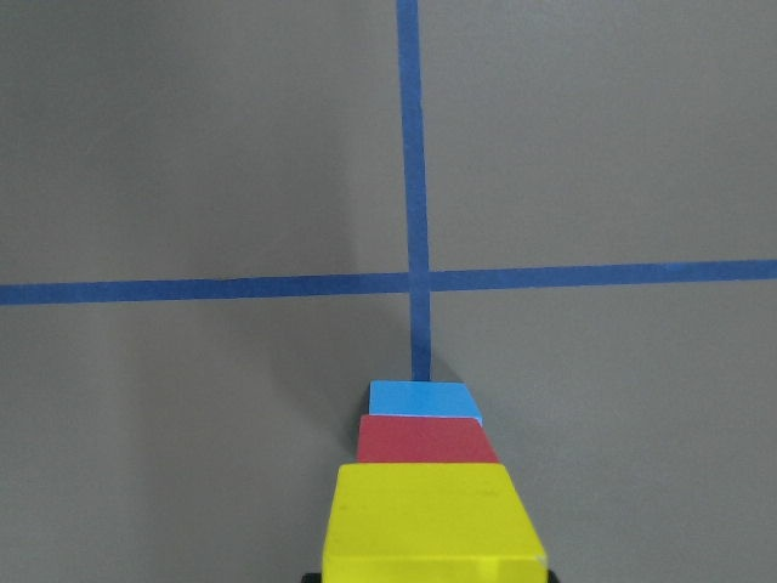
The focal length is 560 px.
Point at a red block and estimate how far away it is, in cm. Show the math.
Position in the image: (390, 440)
Opposite edges: (359, 439), (487, 439)
Apparent size = 487 − 359 = 128 px
Real size ≈ 4.9 cm
Depth = focal length × real size / apparent size = 560 × 4.9 / 128 = 21.4 cm
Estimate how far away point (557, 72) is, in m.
0.265
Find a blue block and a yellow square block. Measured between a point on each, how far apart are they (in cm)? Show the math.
Blue block: at (392, 397), depth ≈ 25.9 cm
Yellow square block: at (408, 522), depth ≈ 14.5 cm
Gap across the image ≈ 1.2 cm
Depth gap = 25.9 − 14.5 = 11.4 cm
Distance = √(gap across the image² + depth gap²) = √(1.2² + 11.4²) = 11.5 cm
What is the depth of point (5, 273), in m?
0.272
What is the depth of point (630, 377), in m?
0.287
